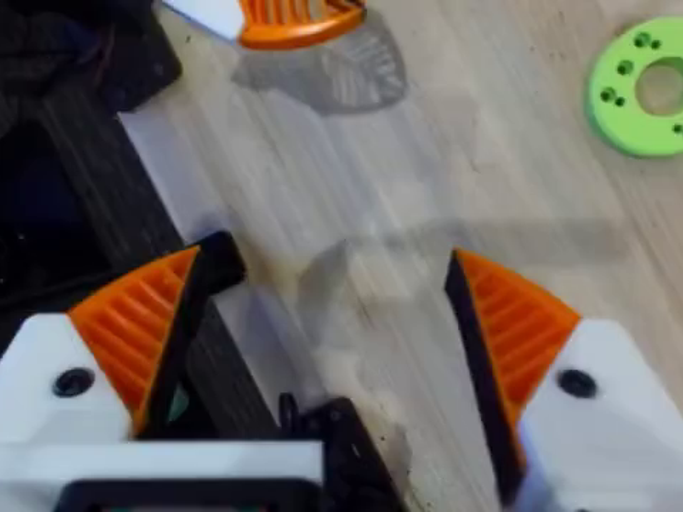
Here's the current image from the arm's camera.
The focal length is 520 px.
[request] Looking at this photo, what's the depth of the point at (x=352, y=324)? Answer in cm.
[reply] Depth: 42 cm.
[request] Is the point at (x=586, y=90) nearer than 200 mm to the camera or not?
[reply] No
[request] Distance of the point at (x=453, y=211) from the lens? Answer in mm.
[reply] That's 399 mm.
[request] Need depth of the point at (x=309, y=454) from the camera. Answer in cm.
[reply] About 13 cm.
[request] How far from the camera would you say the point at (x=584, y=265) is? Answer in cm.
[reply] Maybe 39 cm.
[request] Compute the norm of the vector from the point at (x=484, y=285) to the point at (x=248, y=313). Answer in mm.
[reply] Just about 298 mm.
